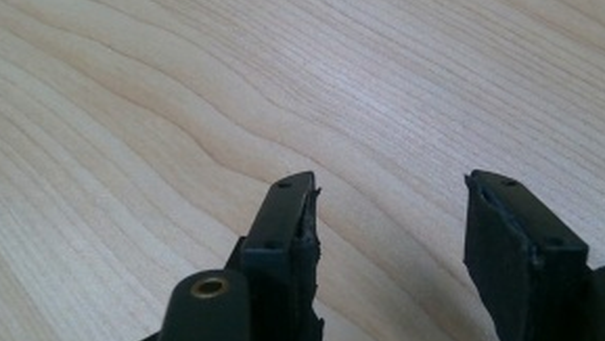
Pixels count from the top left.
Which of the two, the spot at (x=42, y=7) or the spot at (x=597, y=88), is further from the camera?
Options: the spot at (x=597, y=88) | the spot at (x=42, y=7)
-> the spot at (x=42, y=7)
what depth is the spot at (x=19, y=249) at
Options: 6.4 centimetres | 10.0 centimetres | 15.8 centimetres
-> 15.8 centimetres
Find the depth of the spot at (x=141, y=70).
Options: 17.7 centimetres | 33.5 centimetres
-> 17.7 centimetres
how far the spot at (x=19, y=249) from the spot at (x=185, y=114)
Options: 6.8 centimetres | 4.1 centimetres
-> 6.8 centimetres
